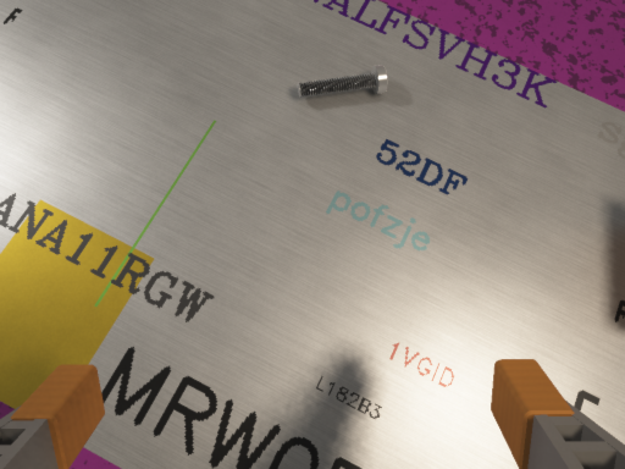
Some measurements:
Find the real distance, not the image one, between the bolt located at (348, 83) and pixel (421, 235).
0.069 m

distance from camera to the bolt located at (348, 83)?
0.206 m

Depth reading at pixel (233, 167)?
0.200 m

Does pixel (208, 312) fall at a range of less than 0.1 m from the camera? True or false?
false

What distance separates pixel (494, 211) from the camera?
0.202 m

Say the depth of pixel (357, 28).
0.224 m

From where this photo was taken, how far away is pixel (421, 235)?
0.197 m

